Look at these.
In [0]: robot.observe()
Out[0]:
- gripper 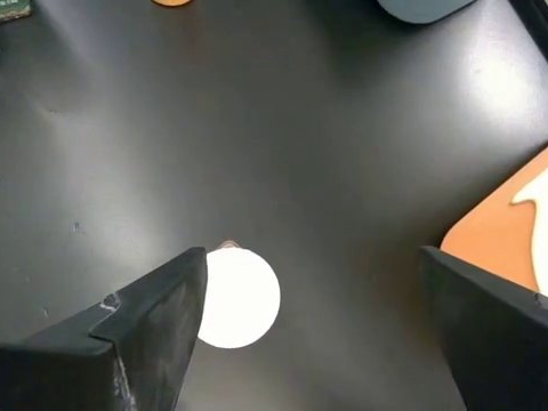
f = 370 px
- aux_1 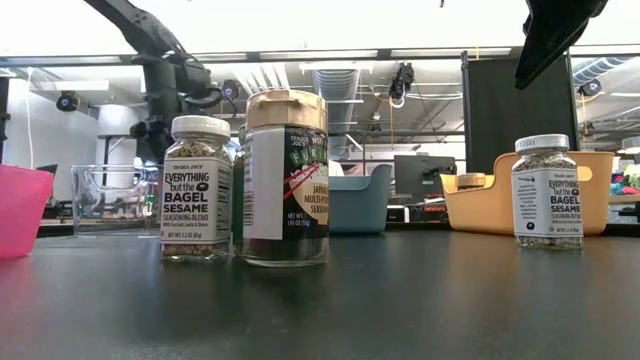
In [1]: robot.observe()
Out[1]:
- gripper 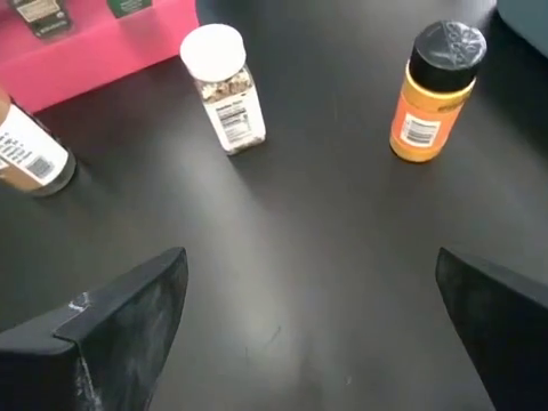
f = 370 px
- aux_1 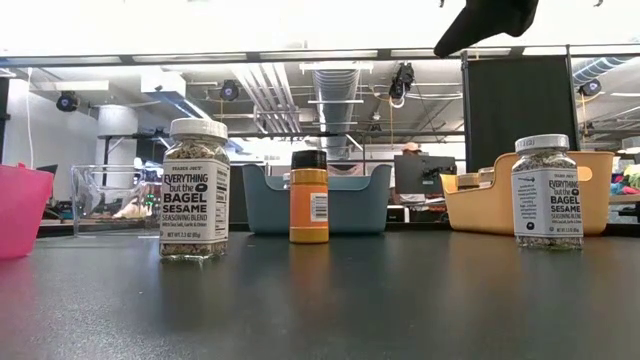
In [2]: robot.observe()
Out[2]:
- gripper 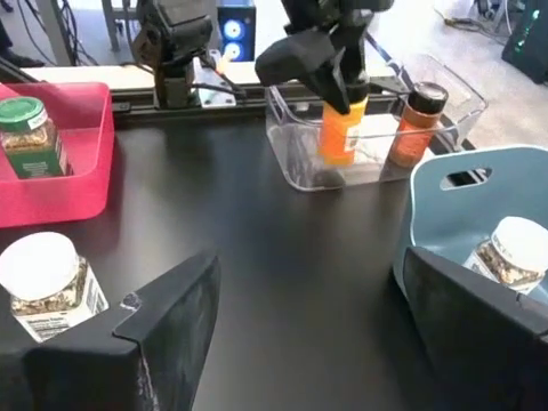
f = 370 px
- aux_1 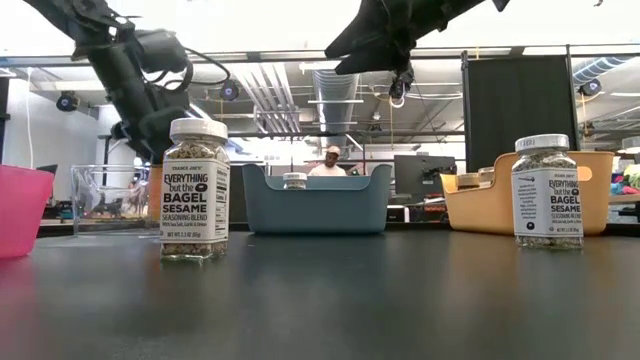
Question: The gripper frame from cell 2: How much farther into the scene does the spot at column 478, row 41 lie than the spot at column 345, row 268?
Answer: 2958mm

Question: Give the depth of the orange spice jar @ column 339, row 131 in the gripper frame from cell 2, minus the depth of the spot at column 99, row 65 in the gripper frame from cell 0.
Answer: 122mm

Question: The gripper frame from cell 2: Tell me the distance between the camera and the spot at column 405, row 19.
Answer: 3593mm

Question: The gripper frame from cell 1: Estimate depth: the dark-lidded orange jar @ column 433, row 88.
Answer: 241mm

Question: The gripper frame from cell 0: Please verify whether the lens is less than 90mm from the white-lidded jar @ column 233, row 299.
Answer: no

